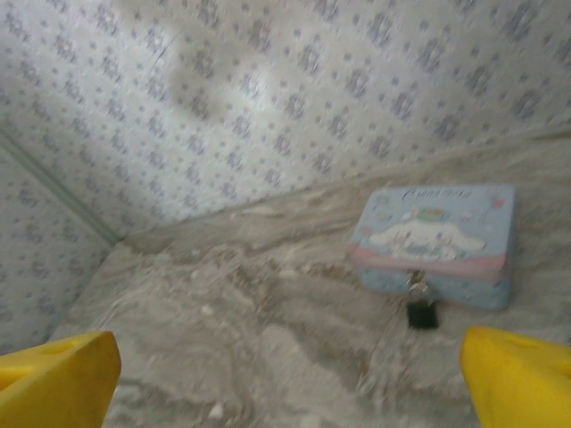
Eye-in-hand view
> Lateral shift needed to align the end effector with the pale blue cartoon-printed tin box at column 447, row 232?
17.9 centimetres right
> Distance of the tiny dark metal padlock from the gripper fingertips?
34.1 centimetres
> From the fingertips, how far forward (along the gripper axis) is the pale blue cartoon-printed tin box?
27.2 centimetres
